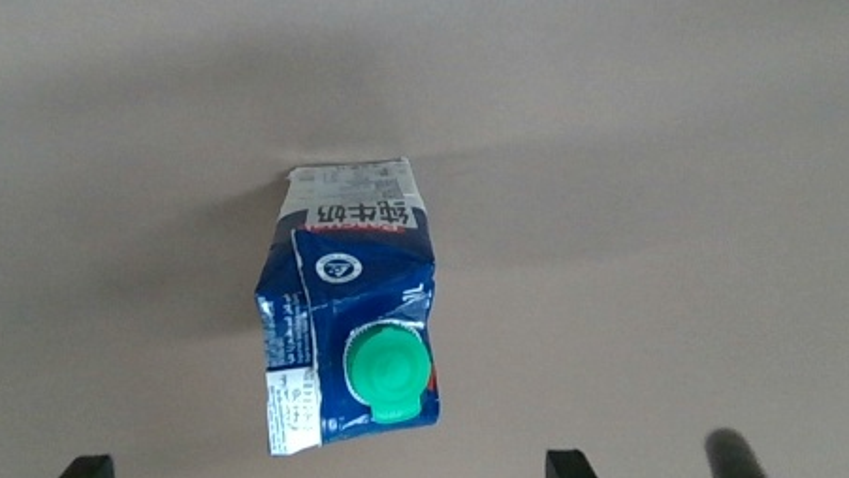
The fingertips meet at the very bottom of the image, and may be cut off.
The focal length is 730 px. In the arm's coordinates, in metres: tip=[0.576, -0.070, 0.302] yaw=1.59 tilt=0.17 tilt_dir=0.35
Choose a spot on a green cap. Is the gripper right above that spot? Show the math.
Green cap: at (388, 366)
Going straight down, the gripper lands at: (330, 257)
Error right in the image: about 0.020 m
Error up in the image: about -0.030 m
Image right, in the arm's axes = (cos(yaw), sin(yaw)) = (cos(1.59), sin(1.59)) = (-0.019, 1.000)
Image up, in the arm's axes = (-sin(yaw), cos(yaw)) = (-1.000, -0.019)
Move = error right * image right + error up * image up = 0.020 * (-0.019, 1.000) + (-0.030) * (-1.000, -0.019) = (0.030, 0.021) m
Goal = tip + move = (0.576, -0.070) + (0.030, 0.021) = (0.606, -0.049) m
Distance to move = sqrt(0.030^2 + 0.021^2) = 0.037 m
Lined up (within 0.02 m)? 0.037 >= 0.02, so no
